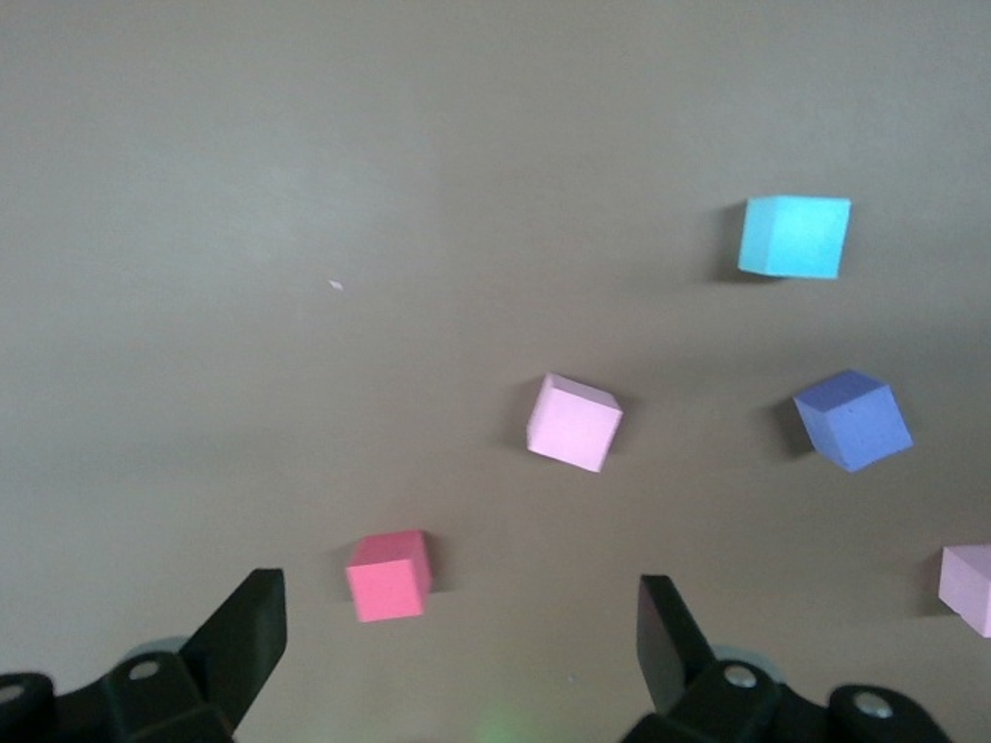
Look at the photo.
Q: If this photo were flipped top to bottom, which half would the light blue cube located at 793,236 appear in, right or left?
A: Right
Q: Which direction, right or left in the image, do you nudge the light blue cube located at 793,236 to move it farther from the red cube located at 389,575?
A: Right
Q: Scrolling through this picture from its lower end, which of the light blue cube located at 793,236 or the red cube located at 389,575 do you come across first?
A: The red cube
